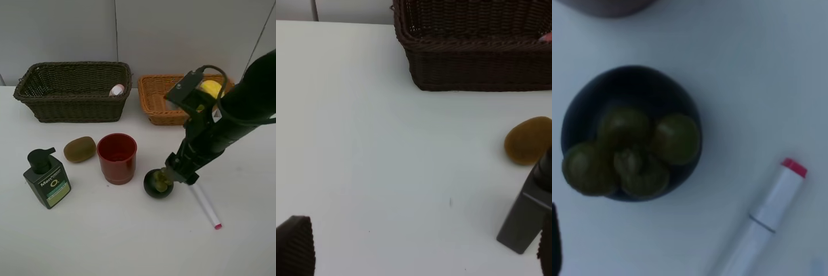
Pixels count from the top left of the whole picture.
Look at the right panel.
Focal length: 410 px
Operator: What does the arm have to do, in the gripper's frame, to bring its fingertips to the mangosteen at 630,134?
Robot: 3.4 cm to the left, then 0.1 cm up, then 5.7 cm forward
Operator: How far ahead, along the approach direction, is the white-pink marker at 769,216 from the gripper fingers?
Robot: approx. 9.9 cm
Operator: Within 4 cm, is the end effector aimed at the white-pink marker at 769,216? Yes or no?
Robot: no
